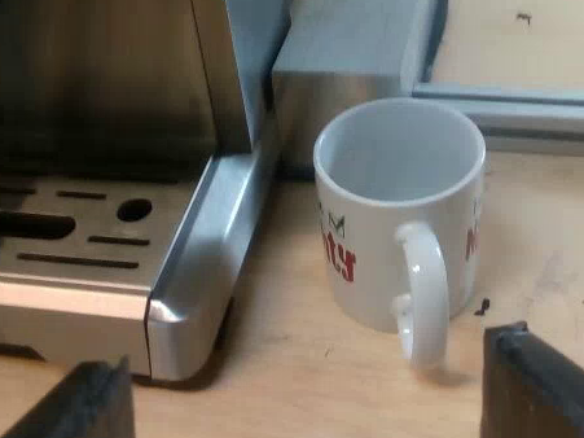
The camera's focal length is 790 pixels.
Quick one: how much further out is the spot at pixel [44, 163] than the mug seen at [396, 209]?
[a] 39.2 centimeters [b] 20.7 centimeters [c] 10.9 centimeters [d] 74.1 centimeters
Answer:
c
distance camera the spot at pixel [391, 122]
[a] 40.8 centimeters [b] 22.4 centimeters [c] 6.8 centimeters [d] 12.3 centimeters
Answer:
a
I want the one farther from the camera, the spot at pixel [317, 38] or the spot at pixel [203, 359].
[a] the spot at pixel [203, 359] [b] the spot at pixel [317, 38]
Answer:
b
Please report the distance between the lens and the spot at pixel [44, 18].
[a] 7.4 centimeters [b] 23.6 centimeters [c] 42.1 centimeters [d] 13.2 centimeters
Answer:
c
How far away does the spot at pixel [279, 414] sit from the point where this was shot?
[a] 38.5 centimeters [b] 118.3 centimeters [c] 207.4 centimeters [d] 67.5 centimeters
Answer:
a
How far off is the spot at pixel [457, 165] from whoever took this picture?
[a] 62.9 centimeters [b] 24.7 centimeters [c] 39.5 centimeters
Answer:
c
